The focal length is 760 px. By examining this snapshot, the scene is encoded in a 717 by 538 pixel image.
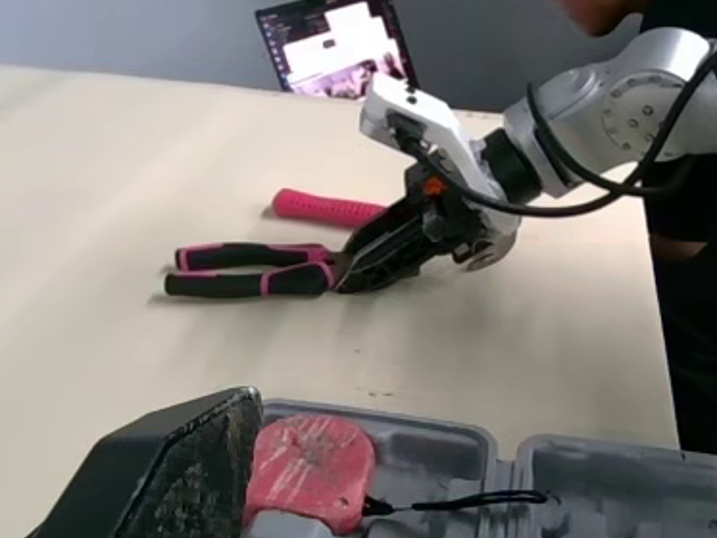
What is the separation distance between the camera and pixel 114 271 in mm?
489

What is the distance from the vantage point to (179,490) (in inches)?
2.96

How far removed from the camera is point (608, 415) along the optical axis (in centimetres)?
36.2

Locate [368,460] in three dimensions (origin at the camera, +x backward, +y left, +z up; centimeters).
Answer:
(-31.3, -0.4, -8.0)

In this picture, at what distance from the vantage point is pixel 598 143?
0.398 meters

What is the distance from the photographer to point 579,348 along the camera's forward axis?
411mm

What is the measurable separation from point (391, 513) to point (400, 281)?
0.200m

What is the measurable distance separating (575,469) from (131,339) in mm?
247

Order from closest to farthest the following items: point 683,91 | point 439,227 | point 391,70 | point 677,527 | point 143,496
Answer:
point 143,496 < point 677,527 < point 683,91 < point 439,227 < point 391,70

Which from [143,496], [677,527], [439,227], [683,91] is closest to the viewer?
[143,496]

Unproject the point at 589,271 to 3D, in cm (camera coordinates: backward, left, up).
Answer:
(-47.9, -14.9, -0.2)

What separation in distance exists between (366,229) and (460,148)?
0.083 meters

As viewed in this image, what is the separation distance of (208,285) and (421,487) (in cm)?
19.8

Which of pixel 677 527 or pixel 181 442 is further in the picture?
pixel 677 527

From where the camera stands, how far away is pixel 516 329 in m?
0.427

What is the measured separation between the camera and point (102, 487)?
0.069 m

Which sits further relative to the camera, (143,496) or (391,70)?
(391,70)

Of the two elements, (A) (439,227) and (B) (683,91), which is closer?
(B) (683,91)

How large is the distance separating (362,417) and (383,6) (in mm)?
841

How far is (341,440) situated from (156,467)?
257mm

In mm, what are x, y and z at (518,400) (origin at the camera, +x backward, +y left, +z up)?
(-376, -81, -67)

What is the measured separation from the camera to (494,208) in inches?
16.30

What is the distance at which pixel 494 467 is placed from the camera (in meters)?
0.310
